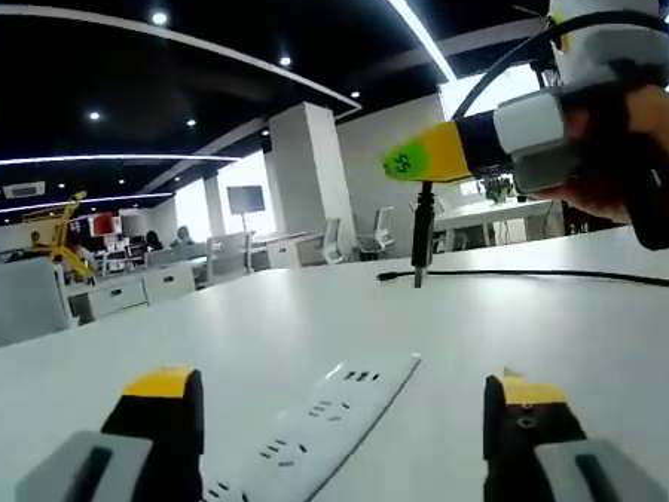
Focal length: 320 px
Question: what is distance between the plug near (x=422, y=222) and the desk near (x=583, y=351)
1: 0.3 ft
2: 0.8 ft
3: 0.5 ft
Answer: 3

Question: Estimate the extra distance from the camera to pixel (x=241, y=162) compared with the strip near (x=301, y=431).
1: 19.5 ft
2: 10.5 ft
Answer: 1

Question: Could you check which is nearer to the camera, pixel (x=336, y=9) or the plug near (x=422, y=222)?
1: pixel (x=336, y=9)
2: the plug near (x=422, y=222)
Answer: 2

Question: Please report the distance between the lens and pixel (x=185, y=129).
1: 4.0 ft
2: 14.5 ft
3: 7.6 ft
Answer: 2

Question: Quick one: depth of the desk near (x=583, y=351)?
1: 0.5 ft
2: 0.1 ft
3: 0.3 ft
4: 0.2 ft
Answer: 1

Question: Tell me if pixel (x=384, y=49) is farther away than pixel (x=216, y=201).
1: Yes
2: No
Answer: 2

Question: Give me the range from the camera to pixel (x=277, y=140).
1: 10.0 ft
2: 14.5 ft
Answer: 2

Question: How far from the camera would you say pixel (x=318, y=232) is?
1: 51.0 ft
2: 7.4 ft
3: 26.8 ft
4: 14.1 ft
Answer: 4

